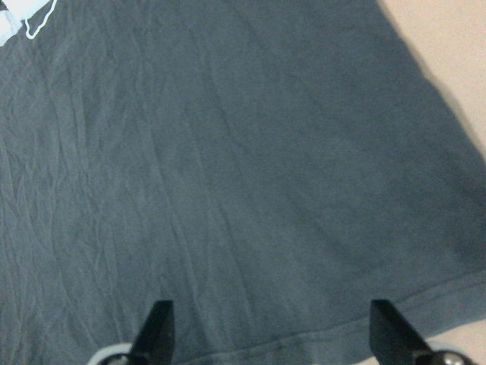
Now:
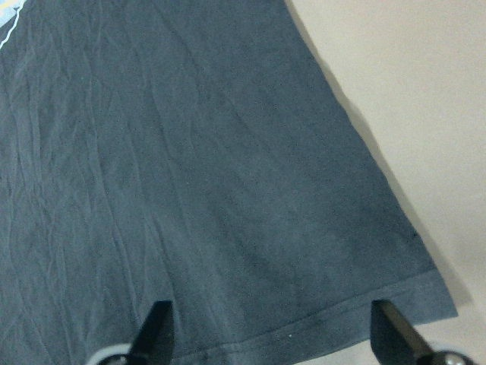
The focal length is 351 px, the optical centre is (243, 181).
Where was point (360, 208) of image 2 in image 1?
[455, 189]
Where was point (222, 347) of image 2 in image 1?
[299, 336]
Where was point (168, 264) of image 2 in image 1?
[236, 251]
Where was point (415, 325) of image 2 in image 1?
out of view
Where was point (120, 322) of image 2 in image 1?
[179, 313]
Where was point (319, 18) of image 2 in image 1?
out of view
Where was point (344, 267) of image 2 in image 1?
[437, 251]
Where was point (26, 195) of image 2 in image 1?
[69, 183]
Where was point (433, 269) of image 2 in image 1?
out of view
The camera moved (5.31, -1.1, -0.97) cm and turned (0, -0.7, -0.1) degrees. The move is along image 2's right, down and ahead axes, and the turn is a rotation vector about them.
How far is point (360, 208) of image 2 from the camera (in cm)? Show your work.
In image 1: (455, 189)
Lens distortion: small
With the camera's turn undone = (455, 189) rotated by (0, 0.7, 0.1) degrees = (461, 189)
Disparity in x = 461 - 360 = 101 px
Pixels from centre = 461 - 243 = 218 px
Depth = (focal length * move right - pixels from centre * move ahead) / disparity = (351 * 5.31 - 218 * (-0.97)) / 101 = (1863.81 - (-211.46)) / 101 = 2075.27 / 101 = 20.5 cm
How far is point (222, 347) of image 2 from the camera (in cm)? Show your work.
In image 1: (299, 336)
Lens distortion: small
With the camera's turn undone = (299, 336) rotated by (0, 0.7, 0.1) degrees = (303, 336)
Disparity in x = 303 - 222 = 81 px
Pixels from centre = 303 - 243 = 60 px
Depth = (focal length * move right - pixels from centre * move ahead) / disparity = (351 * 5.31 - 60 * (-0.97)) / 81 = (1863.81 - (-58.2)) / 81 = 1922.01 / 81 = 23.7 cm
